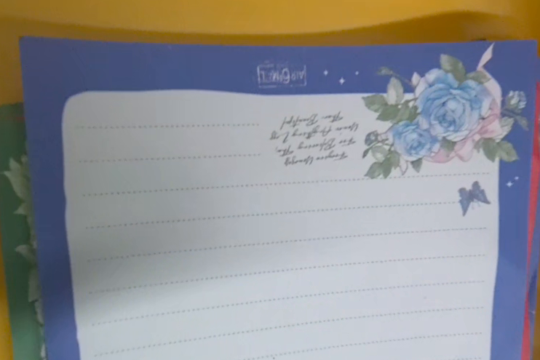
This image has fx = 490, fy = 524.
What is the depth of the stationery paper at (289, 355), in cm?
17.6
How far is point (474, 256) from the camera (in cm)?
17.9
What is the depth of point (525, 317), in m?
0.184
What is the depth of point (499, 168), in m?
0.174
